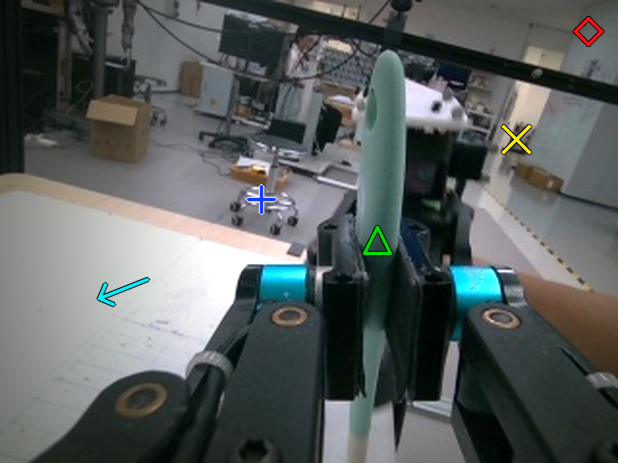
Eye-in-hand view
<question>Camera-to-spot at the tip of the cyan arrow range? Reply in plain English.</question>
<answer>Somewhere near 0.39 metres.</answer>
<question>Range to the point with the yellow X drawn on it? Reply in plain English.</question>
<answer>Its depth is about 5.04 metres.</answer>
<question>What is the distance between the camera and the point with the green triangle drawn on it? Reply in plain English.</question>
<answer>The camera is 0.09 metres from the point with the green triangle drawn on it.</answer>
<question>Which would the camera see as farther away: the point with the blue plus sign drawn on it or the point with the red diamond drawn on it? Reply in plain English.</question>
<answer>Looks like the point with the red diamond drawn on it.</answer>
